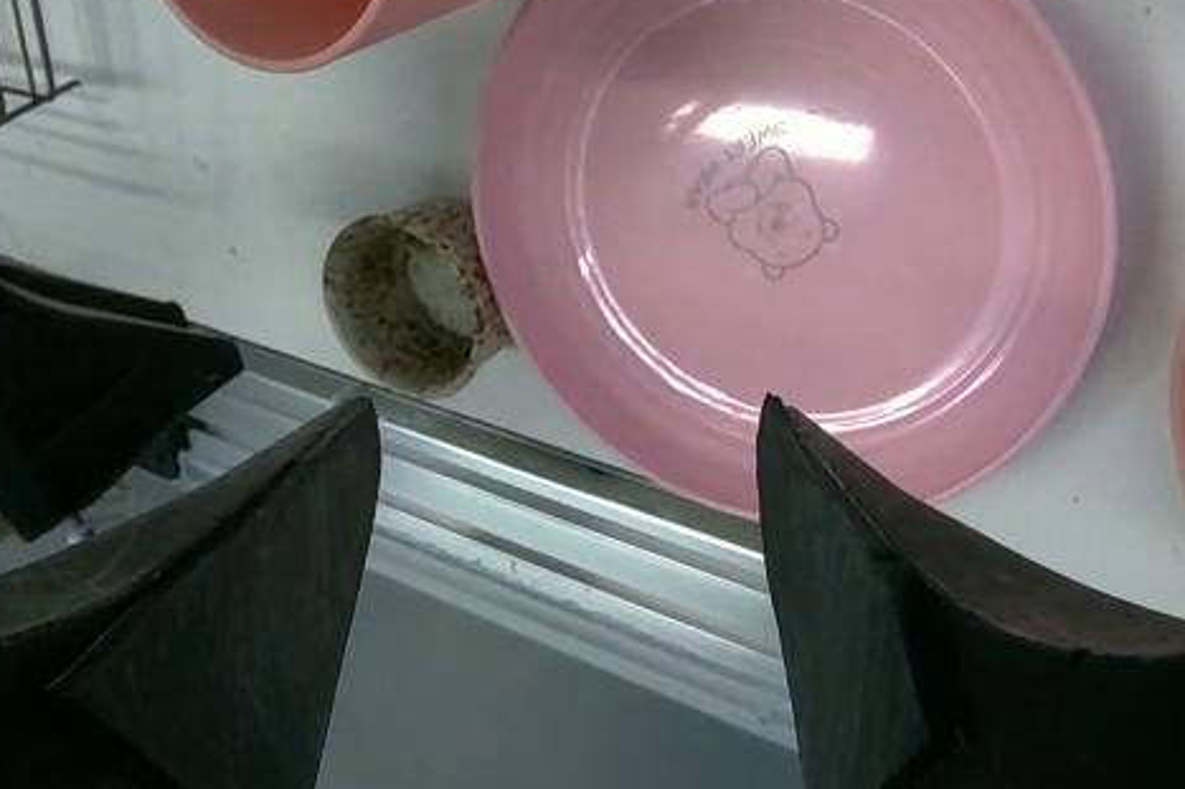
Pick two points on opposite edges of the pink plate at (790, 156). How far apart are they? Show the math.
Real size ~ 19.5 cm
Edges: (481, 224), (1107, 164)
Size in the image = sqrt((1107 - 481)**2 + (224 - 164)**2) = 629 px
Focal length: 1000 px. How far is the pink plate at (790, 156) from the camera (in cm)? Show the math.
Distance from the camera = focal length * real size / size in the image = 1000 * 19.5 / 629 = 31.0 cm
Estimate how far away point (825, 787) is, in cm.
10.1
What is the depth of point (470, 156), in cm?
37.3
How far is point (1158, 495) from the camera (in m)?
0.297
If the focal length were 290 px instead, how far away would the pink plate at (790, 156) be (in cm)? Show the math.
Distance from the camera = focal length * real size / size in the image = 290 * 19.5 / 629 = 9.0 cm
